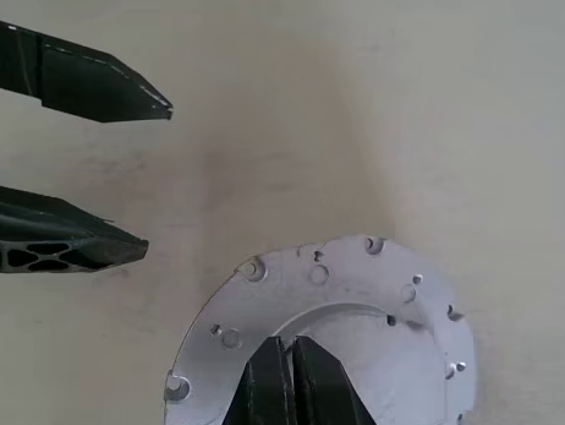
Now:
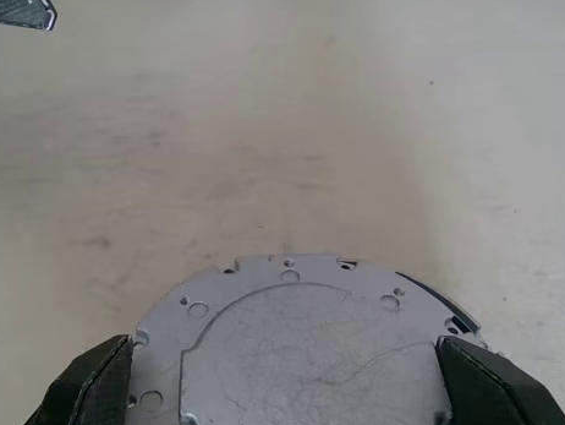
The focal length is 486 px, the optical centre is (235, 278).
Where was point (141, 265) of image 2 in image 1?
[159, 287]
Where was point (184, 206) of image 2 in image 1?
[179, 225]
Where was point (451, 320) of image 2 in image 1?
on the gripper
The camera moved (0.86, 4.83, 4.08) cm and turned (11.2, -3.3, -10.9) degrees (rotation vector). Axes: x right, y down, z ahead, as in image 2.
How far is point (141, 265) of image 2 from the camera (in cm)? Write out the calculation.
In image 1: (159, 287)
Lens distortion: small
Corrected for the turn = (159, 287) rotated by (-11.2, 3.3, 10.9) degrees = (177, 370)
Parallax in y = 370 - 265 = 105 px
Pixels from centre = 370 - 278 = 92 px
Depth = (focal length * move down - pixels from centre * move ahead) / parallax = (486 * 4.83 - 92 * 4.08) / 105 = (2347.38 - 375.36) / 105 = 1972.02 / 105 = 18.8 cm
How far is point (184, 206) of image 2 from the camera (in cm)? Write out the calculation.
In image 1: (179, 225)
Lens distortion: small
Corrected for the turn = (179, 225) rotated by (-11.2, 3.3, 10.9) degrees = (209, 313)
Parallax in y = 313 - 206 = 107 px
Pixels from centre = 313 - 278 = 35 px
Depth = (focal length * move down - pixels from centre * move ahead) / parallax = (486 * 4.83 - 35 * 4.08) / 107 = (2347.38 - 142.8) / 107 = 2204.58 / 107 = 20.6 cm
